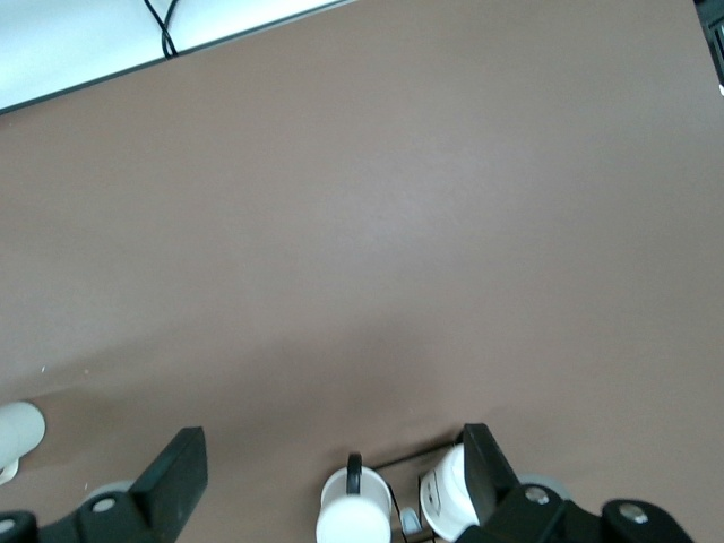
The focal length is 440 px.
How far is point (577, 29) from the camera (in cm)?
62.5
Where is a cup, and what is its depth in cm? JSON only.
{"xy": [355, 494], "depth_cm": 54.1}
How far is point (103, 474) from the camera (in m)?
0.641
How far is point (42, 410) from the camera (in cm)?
63.7
